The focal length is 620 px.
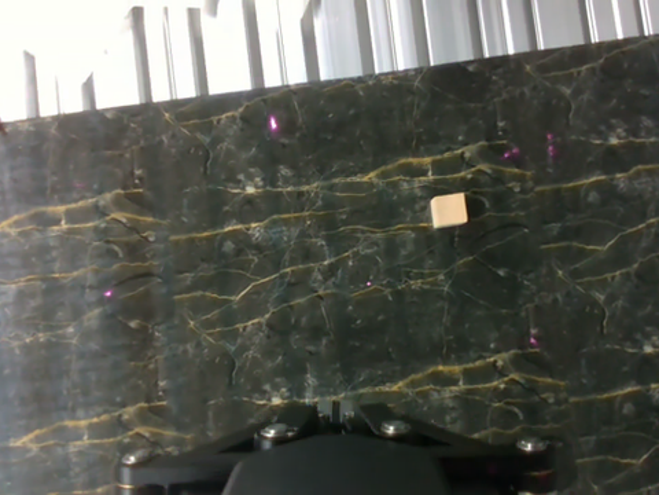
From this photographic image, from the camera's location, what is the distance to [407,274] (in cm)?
42.8

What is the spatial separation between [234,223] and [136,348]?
10.7 centimetres

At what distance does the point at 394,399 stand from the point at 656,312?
0.190 metres

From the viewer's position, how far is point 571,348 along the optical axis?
422mm

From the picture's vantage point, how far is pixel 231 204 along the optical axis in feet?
1.424

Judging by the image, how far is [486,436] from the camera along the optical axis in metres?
0.418

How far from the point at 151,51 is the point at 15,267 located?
177 mm

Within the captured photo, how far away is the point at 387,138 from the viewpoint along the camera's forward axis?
17.14 inches

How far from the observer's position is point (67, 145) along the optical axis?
0.439 m

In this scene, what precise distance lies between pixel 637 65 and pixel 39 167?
0.427 metres

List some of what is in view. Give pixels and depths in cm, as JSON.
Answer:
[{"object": "block", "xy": [451, 211], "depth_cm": 41.7}]

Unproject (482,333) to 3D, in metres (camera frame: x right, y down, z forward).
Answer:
(0.105, 0.059, 0.424)

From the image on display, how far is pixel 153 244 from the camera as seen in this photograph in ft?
1.421

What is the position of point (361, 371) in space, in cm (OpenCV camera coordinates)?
(2.2, 8.5, 42.4)

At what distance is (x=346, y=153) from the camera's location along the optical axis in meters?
0.435
